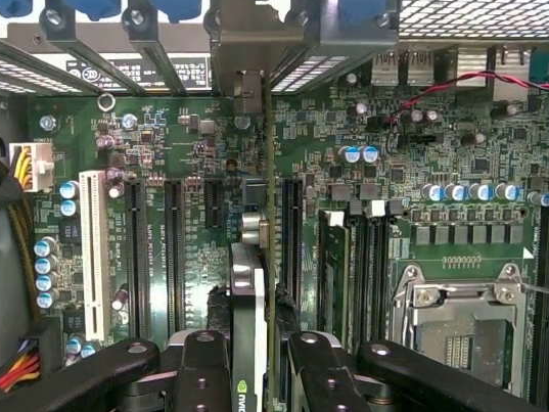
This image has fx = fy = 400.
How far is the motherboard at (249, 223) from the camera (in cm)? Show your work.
Physical size: about 27.4 cm
Endpoints: (36, 208), (540, 244)
Size in pixels = sqrt((540 - 36)^2 + (244 - 208)^2) = 505 px
Depth = focal length * physical size / size in pixels = 400 * 27.4 / 505 = 21.7 cm
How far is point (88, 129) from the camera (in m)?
0.207
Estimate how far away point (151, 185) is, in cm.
21.0
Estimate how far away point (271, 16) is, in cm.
10.1
